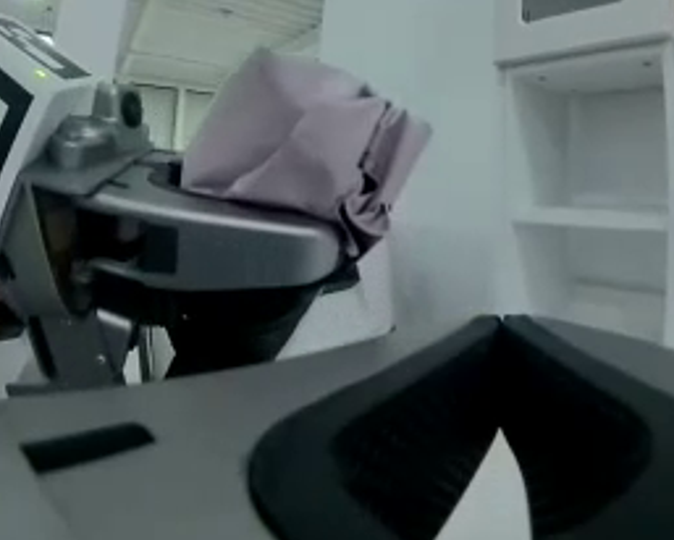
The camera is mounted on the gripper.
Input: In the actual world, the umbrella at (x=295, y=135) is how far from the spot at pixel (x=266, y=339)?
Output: 92 mm
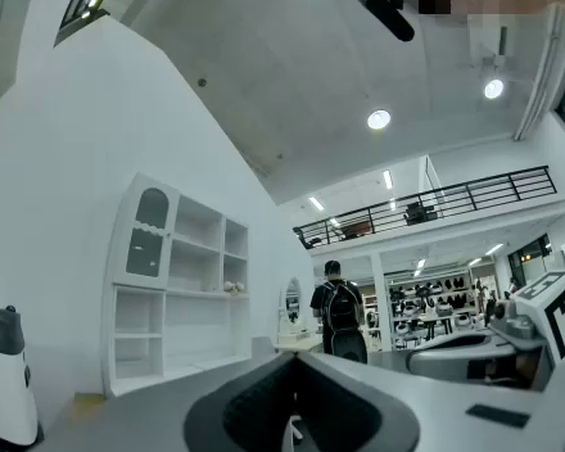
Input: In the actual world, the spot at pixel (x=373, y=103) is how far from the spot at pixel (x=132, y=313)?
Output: 5694 mm
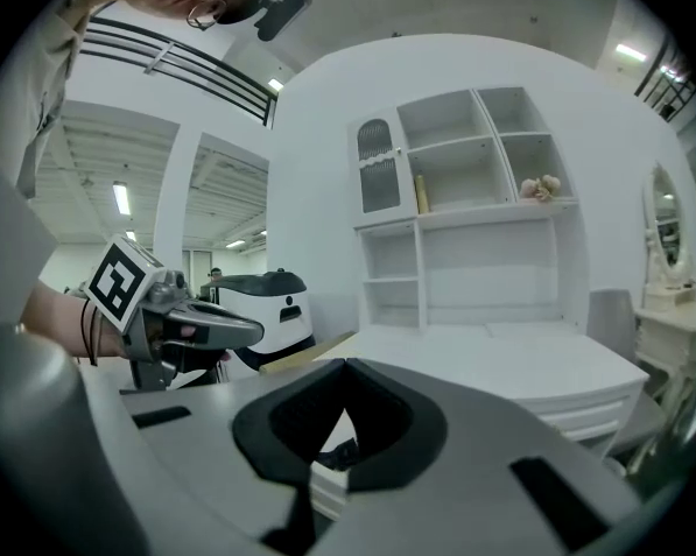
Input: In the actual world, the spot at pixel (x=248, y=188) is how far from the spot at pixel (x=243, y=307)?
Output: 2664 mm
